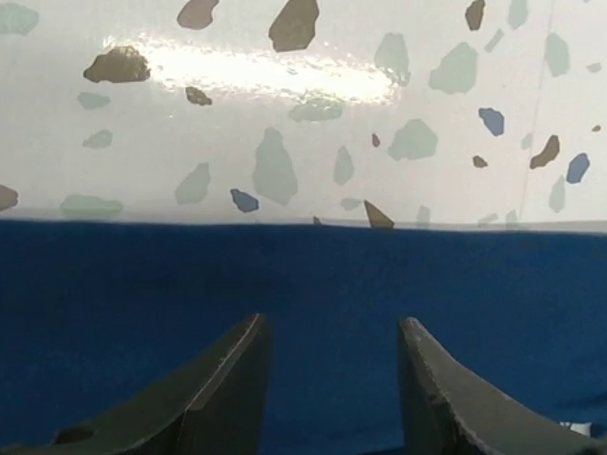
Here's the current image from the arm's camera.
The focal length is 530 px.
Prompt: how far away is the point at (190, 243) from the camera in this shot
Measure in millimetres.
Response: That's 182 mm.

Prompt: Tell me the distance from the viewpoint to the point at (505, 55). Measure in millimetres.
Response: It's roughly 211 mm from the lens.

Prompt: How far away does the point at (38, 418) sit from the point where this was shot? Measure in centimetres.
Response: The point at (38, 418) sits about 17.6 cm away.

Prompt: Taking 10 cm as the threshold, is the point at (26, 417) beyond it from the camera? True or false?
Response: true

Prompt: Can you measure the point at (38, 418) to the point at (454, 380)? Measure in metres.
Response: That's roughly 0.143 m.

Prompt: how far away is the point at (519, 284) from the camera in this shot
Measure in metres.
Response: 0.232 m from the camera.

